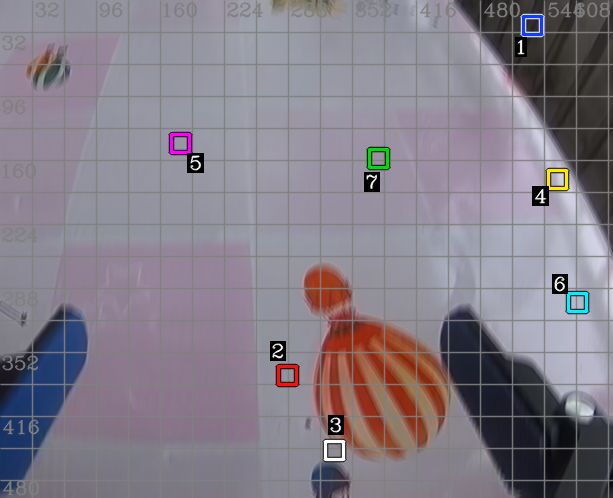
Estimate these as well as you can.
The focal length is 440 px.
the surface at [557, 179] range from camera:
268 millimeters
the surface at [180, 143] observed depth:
247 millimeters
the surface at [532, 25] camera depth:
1042 millimeters
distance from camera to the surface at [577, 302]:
217 millimeters
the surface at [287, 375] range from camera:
185 millimeters
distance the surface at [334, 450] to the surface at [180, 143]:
187 millimeters
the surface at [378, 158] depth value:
260 millimeters
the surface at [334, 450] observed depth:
169 millimeters
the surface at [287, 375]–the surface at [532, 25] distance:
1293 millimeters
